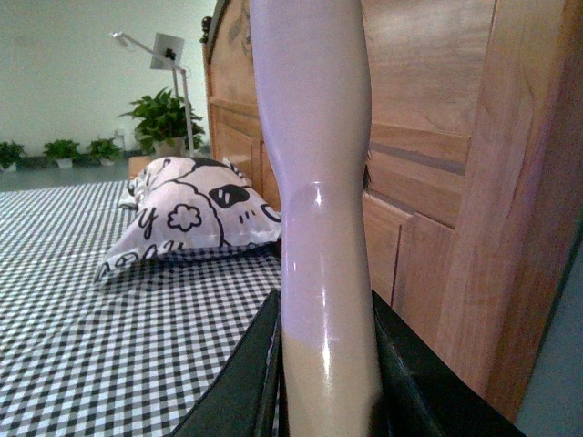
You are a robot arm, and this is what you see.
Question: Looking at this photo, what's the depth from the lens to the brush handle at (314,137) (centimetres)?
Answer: 10.0cm.

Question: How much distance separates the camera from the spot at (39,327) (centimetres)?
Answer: 61.5cm.

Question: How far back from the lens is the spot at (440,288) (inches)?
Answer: 15.2in.

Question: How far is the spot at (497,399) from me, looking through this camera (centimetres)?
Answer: 37.5cm.

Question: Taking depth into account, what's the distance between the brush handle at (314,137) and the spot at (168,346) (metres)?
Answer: 0.550m.

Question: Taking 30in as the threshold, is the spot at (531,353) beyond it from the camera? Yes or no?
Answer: No.

